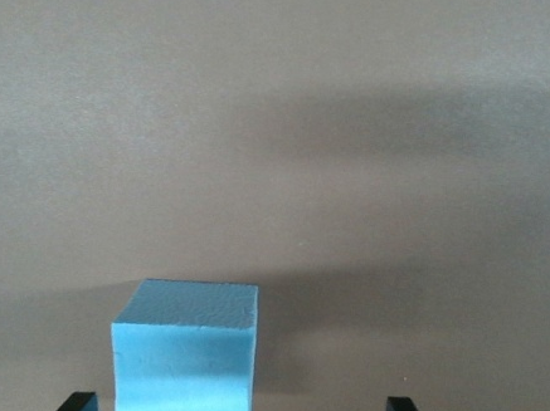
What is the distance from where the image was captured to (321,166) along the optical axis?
23.7cm

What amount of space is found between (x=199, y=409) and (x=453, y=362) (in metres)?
0.140

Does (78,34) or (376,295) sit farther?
(376,295)

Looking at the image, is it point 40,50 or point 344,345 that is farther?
point 344,345

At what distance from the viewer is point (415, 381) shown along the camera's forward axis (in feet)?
0.841

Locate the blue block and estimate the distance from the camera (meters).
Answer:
(181, 375), 0.193 meters

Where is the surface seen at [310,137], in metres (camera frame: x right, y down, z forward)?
(0.017, -0.032, 0.235)

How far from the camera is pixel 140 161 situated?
0.770 feet

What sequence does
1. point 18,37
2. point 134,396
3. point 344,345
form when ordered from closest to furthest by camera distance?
point 134,396 < point 18,37 < point 344,345

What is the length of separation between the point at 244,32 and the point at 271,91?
1.12 inches

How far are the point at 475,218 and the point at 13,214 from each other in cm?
22.8

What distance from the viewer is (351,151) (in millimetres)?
236

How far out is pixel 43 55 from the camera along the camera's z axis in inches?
8.89

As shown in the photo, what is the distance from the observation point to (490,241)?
0.245 m

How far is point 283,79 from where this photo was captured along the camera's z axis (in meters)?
0.230

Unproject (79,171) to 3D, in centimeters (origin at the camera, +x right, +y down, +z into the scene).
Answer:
(-9.4, -1.6, 23.5)

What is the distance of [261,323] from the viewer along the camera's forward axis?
249mm

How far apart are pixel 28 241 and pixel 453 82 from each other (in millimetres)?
219
